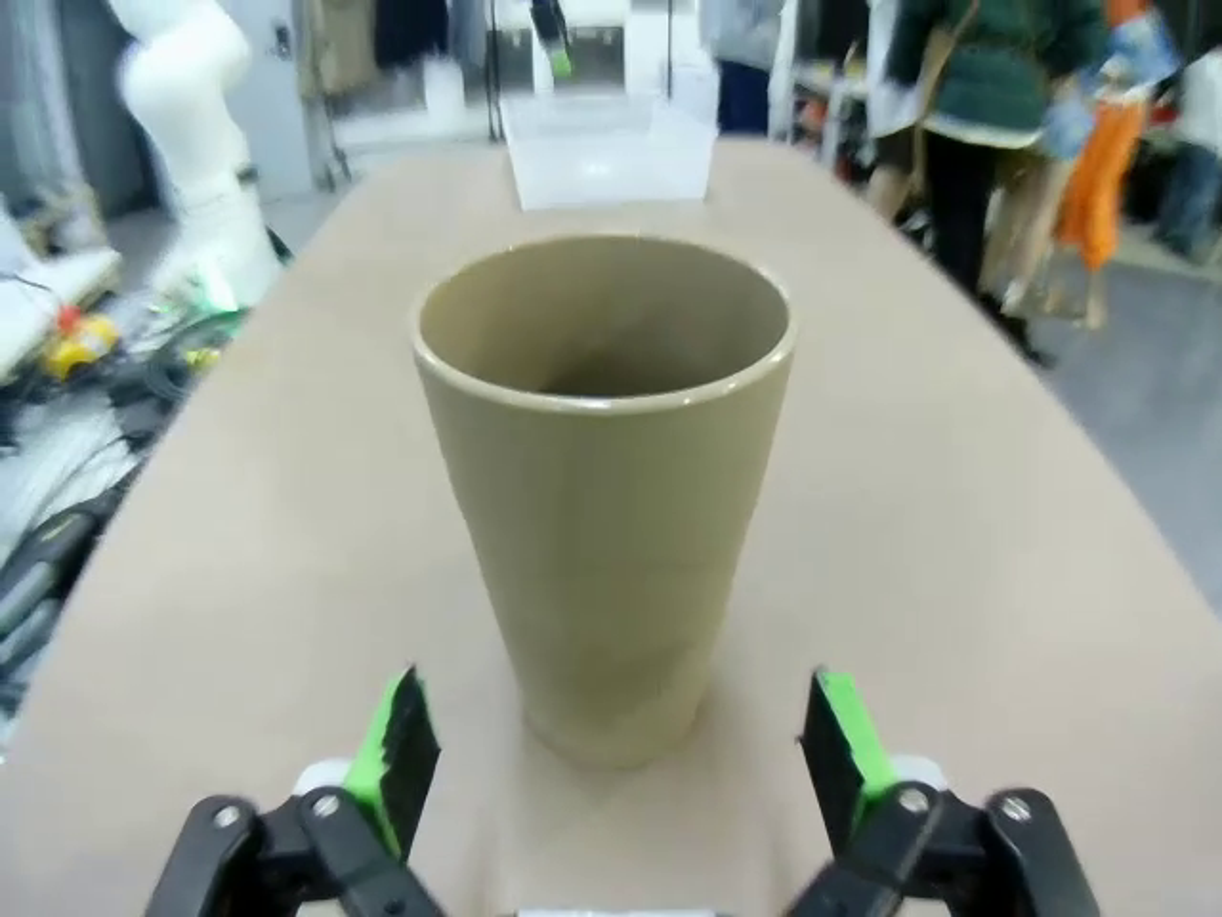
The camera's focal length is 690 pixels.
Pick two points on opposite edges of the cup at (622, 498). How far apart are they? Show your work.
True span ~ 7.3 cm
Edge pixels: (442, 452), (747, 530)
Apparent span = sqrt((747 - 442)**2 + (530 - 452)**2) = 315 px
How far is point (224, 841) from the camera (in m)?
0.08
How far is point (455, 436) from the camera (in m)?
0.14
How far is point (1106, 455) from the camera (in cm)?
173.8
